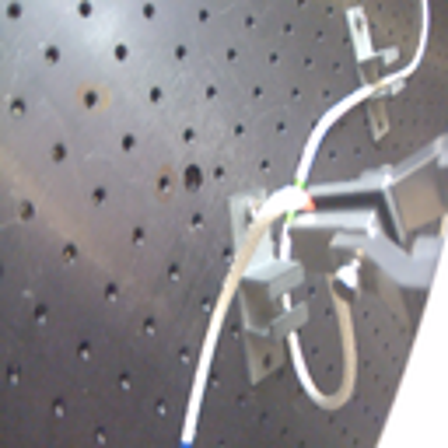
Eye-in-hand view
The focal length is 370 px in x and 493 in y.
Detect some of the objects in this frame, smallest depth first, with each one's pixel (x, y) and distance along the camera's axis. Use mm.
- metal bracket: [267, 278]; 195 mm
- metal bracket: [369, 61]; 284 mm

